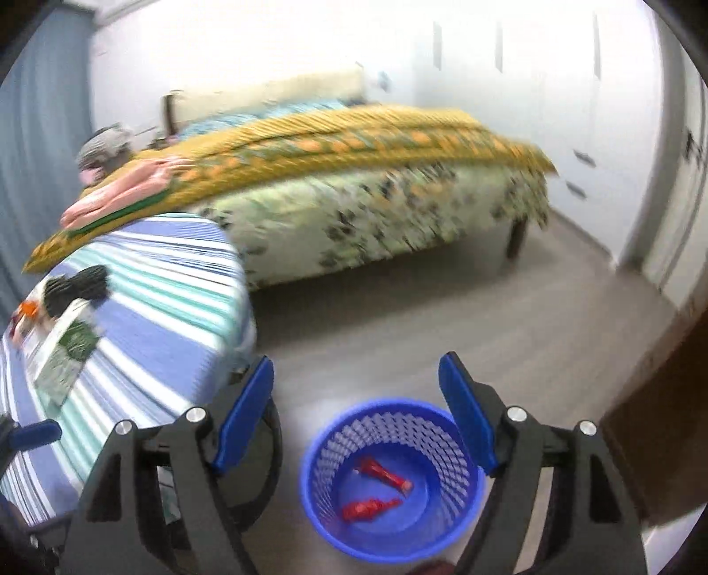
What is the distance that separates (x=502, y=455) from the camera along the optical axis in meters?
0.058

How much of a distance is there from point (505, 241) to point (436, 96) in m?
1.796

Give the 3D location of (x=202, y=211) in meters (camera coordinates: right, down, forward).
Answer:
(-0.344, -0.182, 0.532)

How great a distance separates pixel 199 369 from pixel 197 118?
7.810ft

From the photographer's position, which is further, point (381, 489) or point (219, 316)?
point (381, 489)

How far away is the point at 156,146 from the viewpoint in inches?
69.06

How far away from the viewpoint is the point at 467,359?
71.6 centimetres

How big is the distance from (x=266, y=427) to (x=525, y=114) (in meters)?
2.125

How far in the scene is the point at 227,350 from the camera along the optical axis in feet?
0.755

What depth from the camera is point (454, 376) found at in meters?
0.099

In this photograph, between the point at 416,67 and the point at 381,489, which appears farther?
the point at 416,67

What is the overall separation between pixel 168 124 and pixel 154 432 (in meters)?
2.740

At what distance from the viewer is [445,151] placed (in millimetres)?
645

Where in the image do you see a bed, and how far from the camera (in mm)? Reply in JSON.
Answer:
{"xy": [354, 177], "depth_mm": 613}

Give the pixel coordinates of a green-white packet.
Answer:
[66,354]

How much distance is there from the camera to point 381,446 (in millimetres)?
493

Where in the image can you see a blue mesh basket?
(323, 464)

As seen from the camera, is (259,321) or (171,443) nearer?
(171,443)

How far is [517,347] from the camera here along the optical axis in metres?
0.731

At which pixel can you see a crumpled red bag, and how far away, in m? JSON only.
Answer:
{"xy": [369, 508], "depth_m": 0.413}

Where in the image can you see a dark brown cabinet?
(663,420)

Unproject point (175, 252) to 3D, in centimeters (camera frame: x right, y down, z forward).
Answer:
(-26.9, -5.9, 34.4)

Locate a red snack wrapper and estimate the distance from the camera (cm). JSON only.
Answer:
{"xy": [385, 473], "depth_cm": 46.5}
